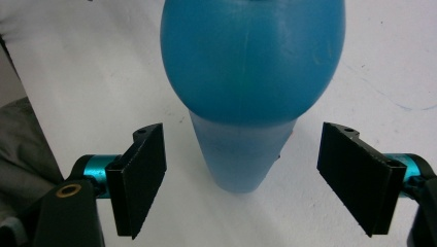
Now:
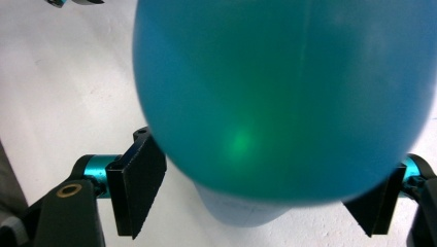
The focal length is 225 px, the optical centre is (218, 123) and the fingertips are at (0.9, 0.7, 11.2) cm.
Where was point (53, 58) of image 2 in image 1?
[78, 43]
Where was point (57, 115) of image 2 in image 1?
[82, 94]
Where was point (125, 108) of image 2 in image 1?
[141, 90]
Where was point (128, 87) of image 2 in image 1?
[143, 72]
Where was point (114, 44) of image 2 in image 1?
[133, 33]
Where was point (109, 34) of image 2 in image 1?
[128, 23]
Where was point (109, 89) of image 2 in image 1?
[127, 72]
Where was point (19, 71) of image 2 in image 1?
[50, 54]
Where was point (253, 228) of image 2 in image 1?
[248, 194]
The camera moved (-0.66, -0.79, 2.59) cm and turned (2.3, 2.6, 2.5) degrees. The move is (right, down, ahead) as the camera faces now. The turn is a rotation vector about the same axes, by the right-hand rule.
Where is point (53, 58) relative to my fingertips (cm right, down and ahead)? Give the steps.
Same point in image 1: (78, 43)
Lens distortion: small
Corrected for the turn = (78, 43) rotated by (-2.3, -2.6, -2.5) degrees = (62, 57)
Shift in x = 62 - 53 = 9 px, too small to triangulate
Depth by eye ≈ 24.8 cm
Right of the camera ≈ -18.4 cm
Down from the camera ≈ -7.3 cm
Offset = (right, down, depth) - fingertips = (-18.4, -7.3, 24.8) - (0.9, 0.7, 11.2) = (-19.3, -8.0, 13.6) cm
Would closing now pinch that exact spot? no
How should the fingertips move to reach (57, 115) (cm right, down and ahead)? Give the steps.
Same point in image 1: (82, 94)
Lens distortion: small, but the shift is too small to rely on once the turn is undone
Depth by eye ≈ 21.7 cm
Right of the camera ≈ -15.7 cm
Down from the camera ≈ -0.7 cm
Offset = (right, down, depth) - fingertips = (-15.7, -0.7, 21.7) - (0.9, 0.7, 11.2) = (-16.6, -1.4, 10.5) cm
Would closing now pinch that exact spot? no
